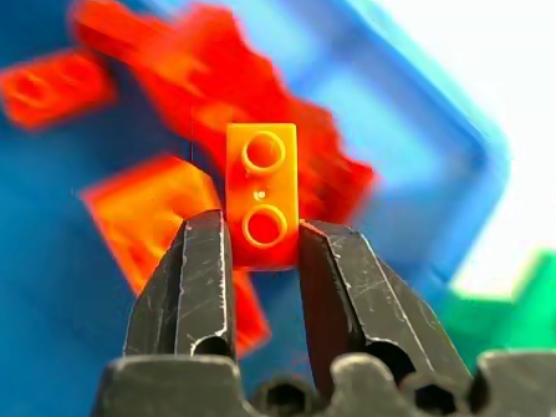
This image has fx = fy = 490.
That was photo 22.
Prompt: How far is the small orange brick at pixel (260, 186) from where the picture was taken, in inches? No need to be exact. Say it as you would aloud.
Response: Four inches.

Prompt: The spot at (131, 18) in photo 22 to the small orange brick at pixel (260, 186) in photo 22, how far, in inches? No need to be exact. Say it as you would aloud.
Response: Three inches.

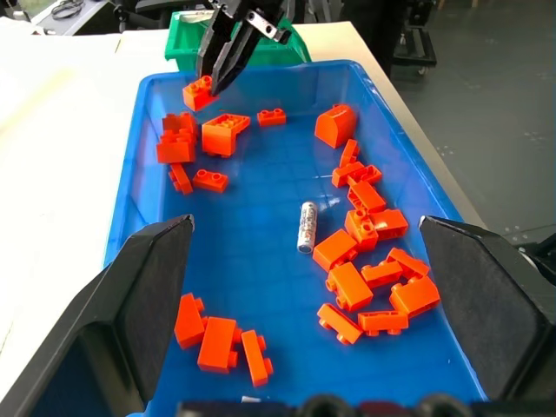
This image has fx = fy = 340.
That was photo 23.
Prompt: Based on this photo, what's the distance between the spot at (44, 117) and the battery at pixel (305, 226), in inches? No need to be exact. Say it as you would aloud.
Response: Fourteen inches.

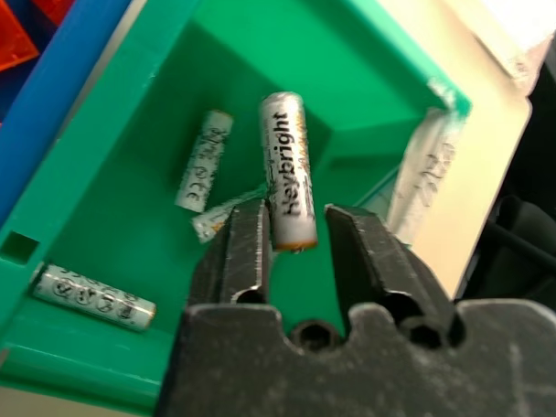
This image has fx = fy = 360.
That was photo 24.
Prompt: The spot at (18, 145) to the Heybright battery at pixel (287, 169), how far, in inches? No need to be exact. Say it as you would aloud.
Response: Three inches.

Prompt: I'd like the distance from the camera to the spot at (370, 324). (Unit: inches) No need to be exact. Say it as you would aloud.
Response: Two inches.

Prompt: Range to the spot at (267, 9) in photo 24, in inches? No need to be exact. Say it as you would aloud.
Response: Five inches.

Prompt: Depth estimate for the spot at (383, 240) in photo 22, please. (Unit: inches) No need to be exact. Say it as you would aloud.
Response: Seven inches.

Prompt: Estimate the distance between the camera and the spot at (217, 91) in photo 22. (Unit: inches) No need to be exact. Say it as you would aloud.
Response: Six inches.

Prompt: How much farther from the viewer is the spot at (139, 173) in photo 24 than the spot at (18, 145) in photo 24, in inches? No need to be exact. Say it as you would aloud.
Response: Three inches.

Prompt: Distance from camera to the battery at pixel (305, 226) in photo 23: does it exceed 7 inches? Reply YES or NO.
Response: YES.

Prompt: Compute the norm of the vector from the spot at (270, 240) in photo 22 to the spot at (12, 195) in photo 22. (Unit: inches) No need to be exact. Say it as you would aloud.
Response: Four inches.

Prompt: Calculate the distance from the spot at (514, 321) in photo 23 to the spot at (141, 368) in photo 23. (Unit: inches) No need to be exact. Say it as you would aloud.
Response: Three inches.

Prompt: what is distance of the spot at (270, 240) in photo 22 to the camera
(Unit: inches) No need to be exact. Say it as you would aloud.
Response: Four inches.

